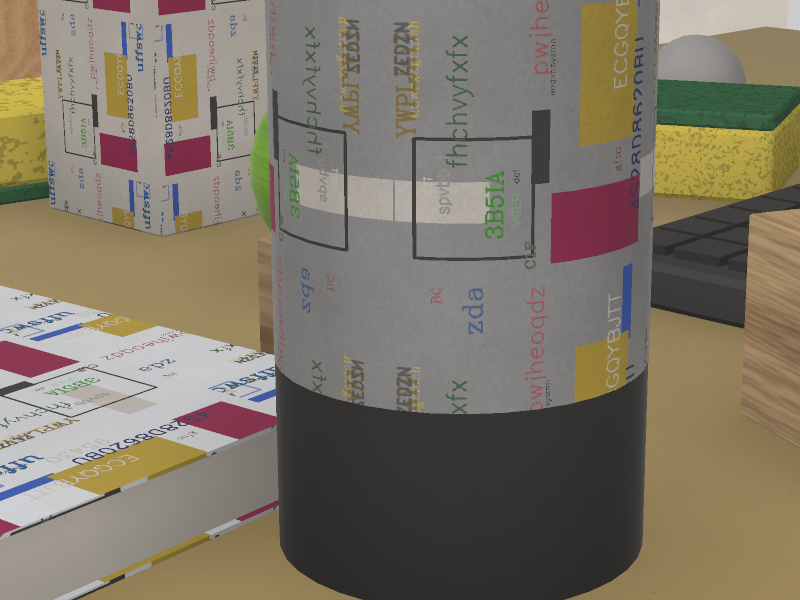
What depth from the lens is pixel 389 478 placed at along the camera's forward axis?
0.352m

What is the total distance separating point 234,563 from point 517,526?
62 millimetres

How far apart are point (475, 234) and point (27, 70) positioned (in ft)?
2.548

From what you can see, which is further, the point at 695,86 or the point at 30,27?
the point at 30,27

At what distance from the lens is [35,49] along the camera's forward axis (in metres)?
1.070

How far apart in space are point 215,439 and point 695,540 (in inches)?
4.02

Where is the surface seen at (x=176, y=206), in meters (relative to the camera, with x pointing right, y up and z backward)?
(-0.076, 0.032, -0.639)

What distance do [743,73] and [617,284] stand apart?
18.09 inches

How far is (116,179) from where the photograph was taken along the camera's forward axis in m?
0.648

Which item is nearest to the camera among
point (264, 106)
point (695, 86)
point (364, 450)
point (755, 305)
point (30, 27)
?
point (364, 450)

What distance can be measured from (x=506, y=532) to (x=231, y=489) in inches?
2.78

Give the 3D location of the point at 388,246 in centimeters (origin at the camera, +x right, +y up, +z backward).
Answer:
(-0.2, 1.0, -33.9)

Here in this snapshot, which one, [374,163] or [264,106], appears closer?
[374,163]

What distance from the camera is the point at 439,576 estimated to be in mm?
355

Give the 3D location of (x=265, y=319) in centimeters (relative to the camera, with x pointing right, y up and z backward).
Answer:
(-3.4, -0.5, -46.8)

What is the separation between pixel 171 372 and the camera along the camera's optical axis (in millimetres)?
435

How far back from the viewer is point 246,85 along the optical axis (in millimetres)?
651

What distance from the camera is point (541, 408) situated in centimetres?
34.8

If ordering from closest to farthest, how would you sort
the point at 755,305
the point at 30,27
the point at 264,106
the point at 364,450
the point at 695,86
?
the point at 364,450
the point at 755,305
the point at 264,106
the point at 695,86
the point at 30,27

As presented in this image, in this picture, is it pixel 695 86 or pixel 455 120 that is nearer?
pixel 455 120

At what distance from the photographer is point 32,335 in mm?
464

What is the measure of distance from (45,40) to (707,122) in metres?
0.238

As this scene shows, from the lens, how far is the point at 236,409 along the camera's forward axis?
1.346ft
